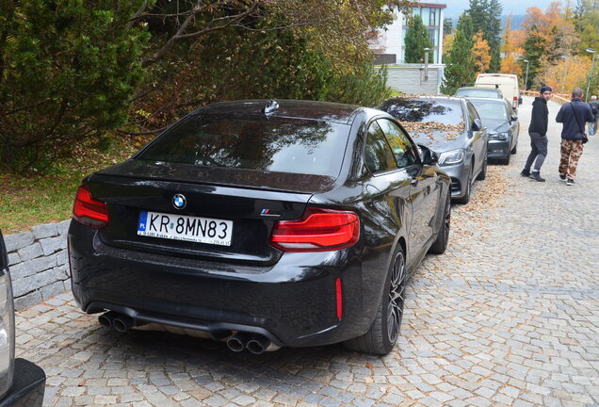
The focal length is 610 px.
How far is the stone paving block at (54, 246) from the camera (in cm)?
502.0
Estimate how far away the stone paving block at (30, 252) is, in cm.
480.1
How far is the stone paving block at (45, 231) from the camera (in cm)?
496.9
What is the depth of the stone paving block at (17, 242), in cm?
469.3
